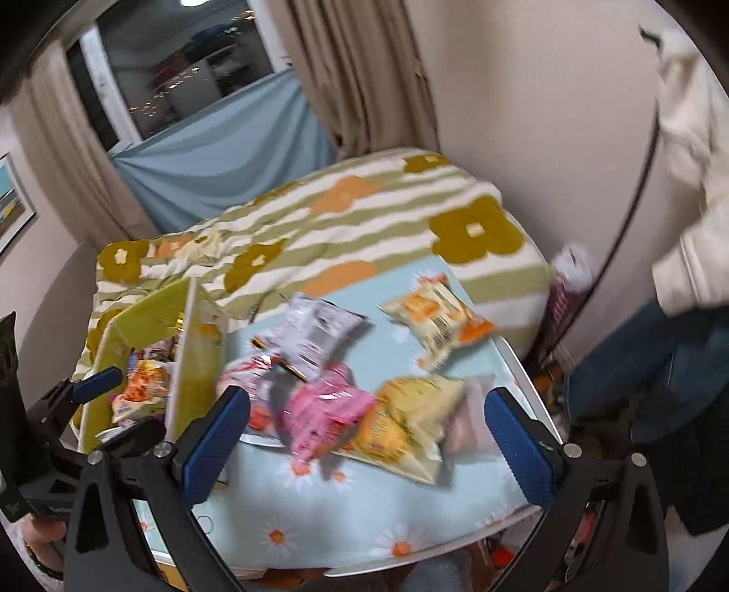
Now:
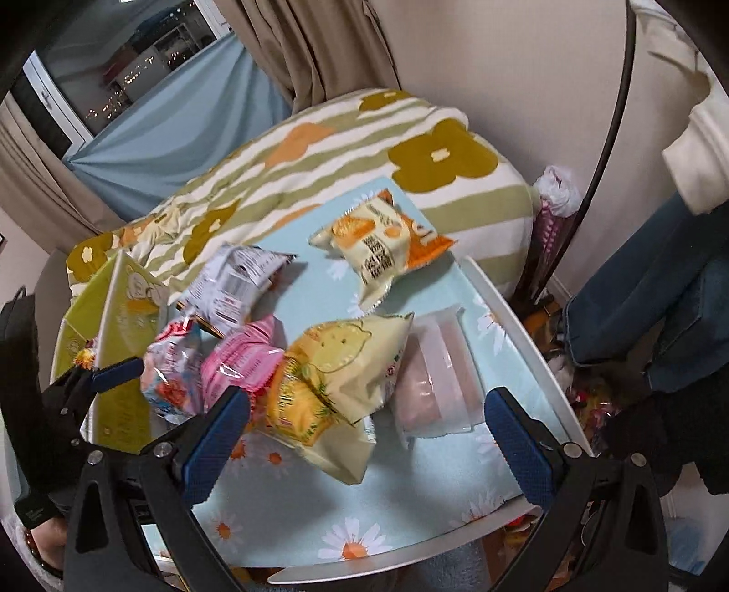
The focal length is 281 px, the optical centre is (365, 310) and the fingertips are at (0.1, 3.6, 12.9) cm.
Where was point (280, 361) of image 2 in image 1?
[372, 402]
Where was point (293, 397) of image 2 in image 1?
[385, 428]
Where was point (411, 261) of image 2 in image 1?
[464, 338]
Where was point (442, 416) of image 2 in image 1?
[478, 448]
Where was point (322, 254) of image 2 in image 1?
[386, 318]
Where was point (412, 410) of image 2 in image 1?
[457, 443]
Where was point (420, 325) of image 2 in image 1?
[468, 385]
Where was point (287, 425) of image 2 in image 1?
[377, 448]
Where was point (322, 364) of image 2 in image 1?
[402, 406]
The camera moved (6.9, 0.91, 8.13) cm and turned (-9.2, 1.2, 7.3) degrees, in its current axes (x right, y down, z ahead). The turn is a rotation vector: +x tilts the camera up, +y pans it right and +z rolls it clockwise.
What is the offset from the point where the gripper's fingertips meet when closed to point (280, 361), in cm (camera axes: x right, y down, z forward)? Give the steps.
In image 1: (372, 402)
Lens distortion: small
Without the rotation = (372, 402) rotated by (9.2, -1.2, -7.3) degrees = (374, 353)
Shift in x = 374 - 280 = 94 px
Pixels from centre = 374 - 365 = 9 px
Depth = (focal length * move right - pixels from centre * move ahead) / shift = (281 * 6.9 - 9 * 8.13) / 94 = (1938.9 - 73.17) / 94 = 1865.73 / 94 = 19.8 cm
Right of the camera ~ -6.3 cm
Down from the camera ~ 3.8 cm
From the fingertips = (right, down, depth) - fingertips = (-6.3, 3.8, 19.8) - (0.1, 3.6, 12.9) = (-6.4, 0.2, 6.9) cm
Between the fingers? no
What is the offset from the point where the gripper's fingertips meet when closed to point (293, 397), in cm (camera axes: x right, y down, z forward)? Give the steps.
In image 1: (385, 428)
Lens distortion: too large to triangulate
Depth by eye ~ 16.5 cm
Right of the camera ~ -4.5 cm
Down from the camera ~ 5.4 cm
From the fingertips = (right, down, depth) - fingertips = (-4.5, 5.4, 16.5) - (0.1, 3.6, 12.9) = (-4.6, 1.8, 3.6) cm
Between the fingers? no
